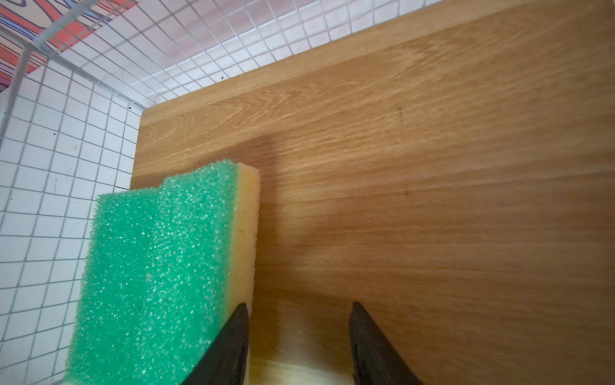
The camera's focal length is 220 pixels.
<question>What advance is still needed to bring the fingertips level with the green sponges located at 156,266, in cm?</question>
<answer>Approx. 2.4 cm.</answer>
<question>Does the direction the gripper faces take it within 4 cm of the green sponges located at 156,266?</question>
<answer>Nope.</answer>
